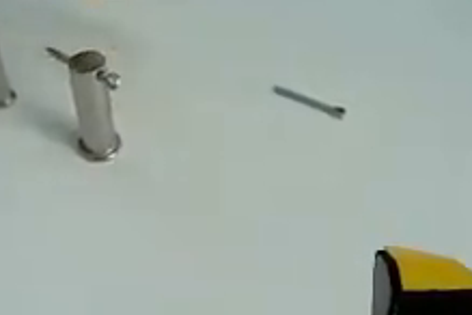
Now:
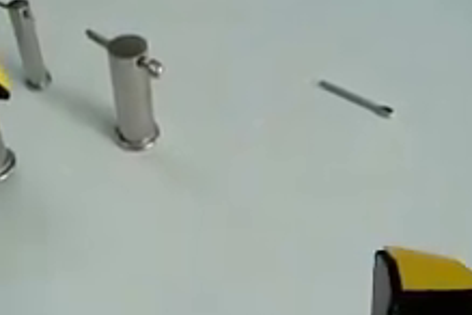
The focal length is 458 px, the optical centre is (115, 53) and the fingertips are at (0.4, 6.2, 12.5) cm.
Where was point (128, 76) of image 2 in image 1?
[88, 90]
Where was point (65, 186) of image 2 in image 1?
[35, 197]
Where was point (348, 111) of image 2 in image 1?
[303, 115]
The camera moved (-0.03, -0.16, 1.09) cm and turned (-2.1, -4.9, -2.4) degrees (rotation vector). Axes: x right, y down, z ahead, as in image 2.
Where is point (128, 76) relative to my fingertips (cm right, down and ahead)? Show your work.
In image 1: (88, 90)
Lens distortion: small
Corrected for the turn = (88, 90) rotated by (2.1, 4.9, 2.4) degrees = (126, 73)
Shift in y = 73 - 76 = -3 px, too small to triangulate
Depth by eye ≈ 22.3 cm
Right of the camera = (x - centre x) × depth / focal length = (128 - 115) × 22.3 / 458 = 0.6 cm
Down from the camera = (y - centre y) × depth / focal length = (76 - 53) × 22.3 / 458 = 1.1 cm
Offset = (right, down, depth) - fingertips = (0.6, 1.1, 22.3) - (0.4, 6.2, 12.5) = (0.2, -5.1, 9.8) cm
Is that point where the fingertips would close? no
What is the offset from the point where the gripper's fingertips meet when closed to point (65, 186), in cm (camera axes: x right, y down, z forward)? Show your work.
In image 1: (35, 197)
Lens distortion: too large to triangulate
Depth by eye ≈ 23.6 cm
Right of the camera ≈ -2.7 cm
Down from the camera ≈ 7.1 cm
Offset = (right, down, depth) - fingertips = (-2.7, 7.1, 23.6) - (0.4, 6.2, 12.5) = (-3.1, 0.9, 11.1) cm
Is that point where the fingertips would close? no
